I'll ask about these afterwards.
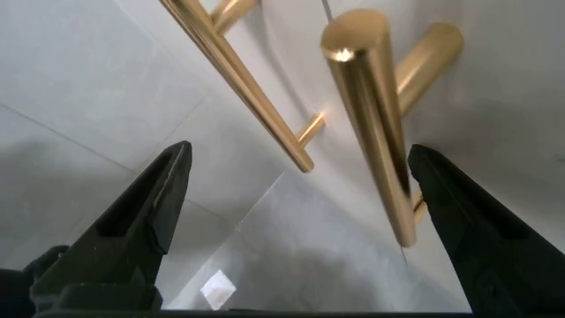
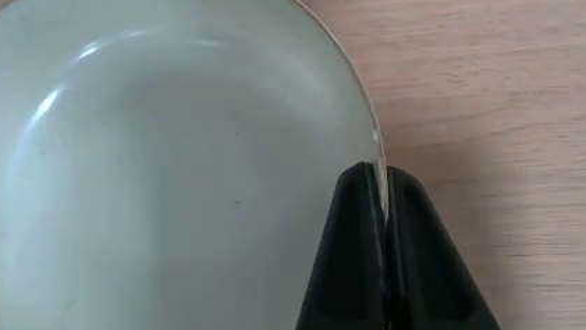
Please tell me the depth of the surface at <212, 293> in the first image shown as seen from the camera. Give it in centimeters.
104.8 cm
